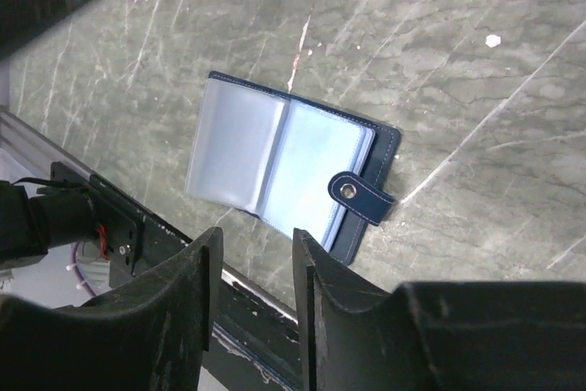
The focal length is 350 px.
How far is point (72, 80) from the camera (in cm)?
43.8
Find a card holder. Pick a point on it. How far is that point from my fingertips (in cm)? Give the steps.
Where the fingertips would meet: at (257, 238), depth ≈ 14.9 cm
Card holder: at (285, 151), depth ≈ 26.1 cm
Forward = object depth - fingertip depth = 26.1 - 14.9 = 11.2 cm
Right of the fingertips ≈ 1.6 cm
Down from the fingertips ≈ -5.0 cm
Straight-line distance = sqrt(forward^2 + right^2 + down^2) = sqrt(11.2^2 + 1.6^2 + (-5.0)^2) = 12.4 cm
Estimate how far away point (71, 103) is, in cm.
44.8
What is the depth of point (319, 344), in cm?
7.7
